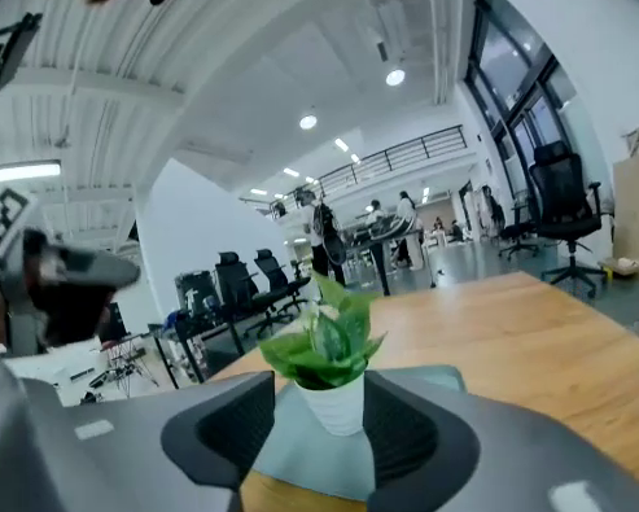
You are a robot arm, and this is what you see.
1. depth from camera for point (270, 447)
roughly 21.6 cm
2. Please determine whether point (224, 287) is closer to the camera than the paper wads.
I can't find the paper wads in this picture.
3. Let me know the depth of point (178, 231).
roughly 270.3 cm
4. Compare the depth of the small white pot and point (468, 310); which is closer to the camera?
the small white pot
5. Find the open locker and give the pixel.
I don't see any open locker in this image.
